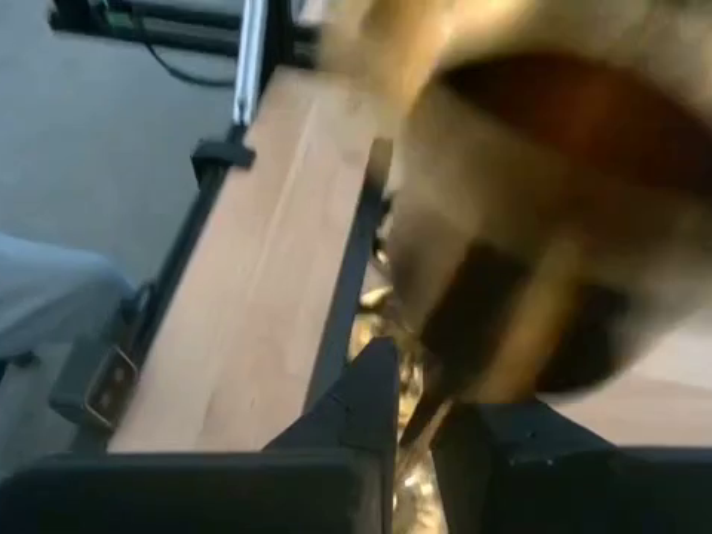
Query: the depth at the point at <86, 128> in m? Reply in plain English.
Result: Roughly 1.66 m.
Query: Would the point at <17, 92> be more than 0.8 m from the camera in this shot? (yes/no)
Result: yes
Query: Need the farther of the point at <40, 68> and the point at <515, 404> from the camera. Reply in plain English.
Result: I think the point at <40, 68>.
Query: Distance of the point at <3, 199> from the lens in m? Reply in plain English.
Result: The depth is 1.48 m.
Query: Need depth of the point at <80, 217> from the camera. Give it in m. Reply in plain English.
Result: It's about 1.45 m away.
